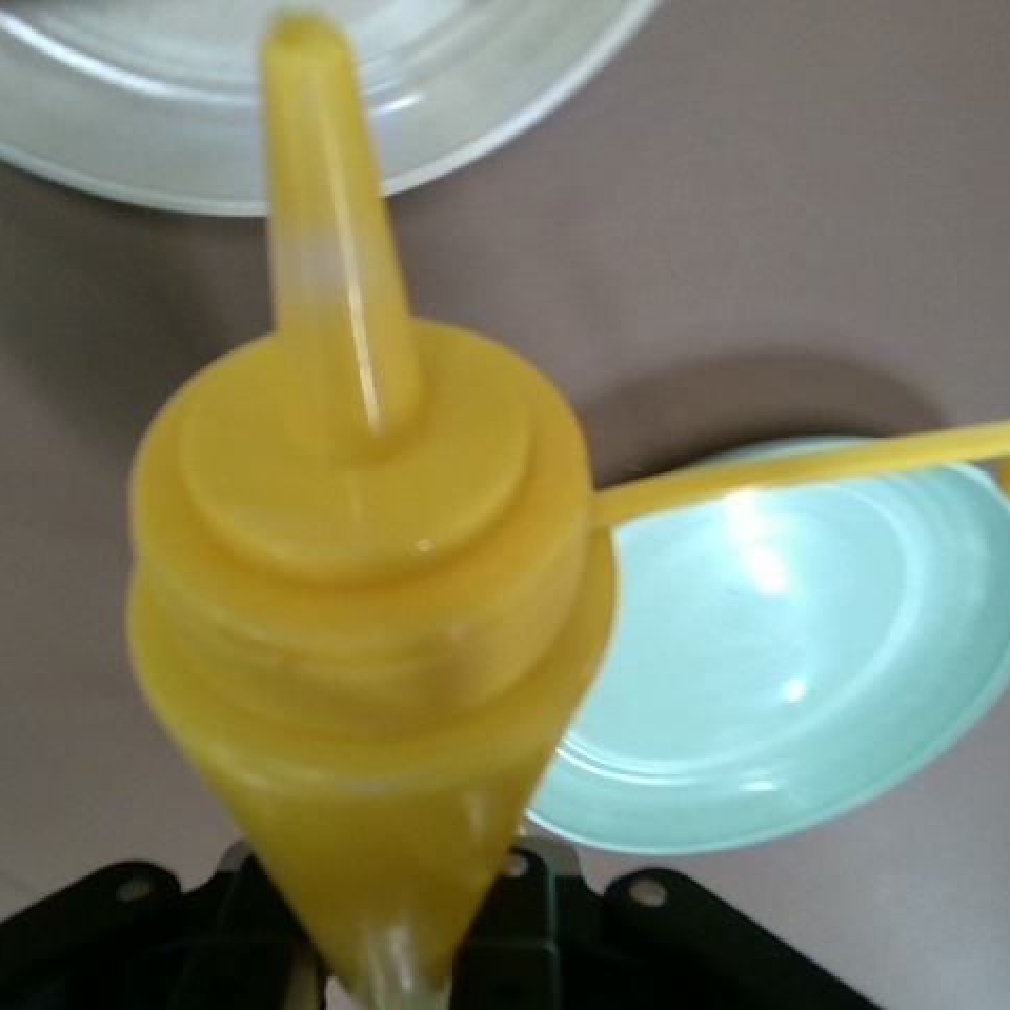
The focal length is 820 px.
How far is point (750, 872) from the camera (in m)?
0.411
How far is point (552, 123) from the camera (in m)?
0.193
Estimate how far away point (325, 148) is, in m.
0.152
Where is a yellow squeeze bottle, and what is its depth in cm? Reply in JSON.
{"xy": [373, 590], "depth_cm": 7.0}
